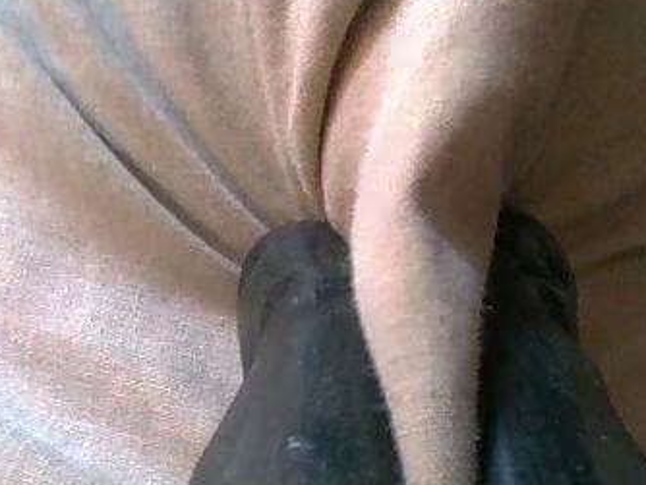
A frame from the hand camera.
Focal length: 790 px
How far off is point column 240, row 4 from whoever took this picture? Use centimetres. 8.2 cm.
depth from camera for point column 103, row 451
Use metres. 0.097 m.
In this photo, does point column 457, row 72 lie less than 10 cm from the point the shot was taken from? Yes.
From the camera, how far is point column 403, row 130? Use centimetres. 6.5 cm.
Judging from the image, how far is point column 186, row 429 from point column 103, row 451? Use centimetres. 1.0 cm.
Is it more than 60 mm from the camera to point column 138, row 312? Yes.
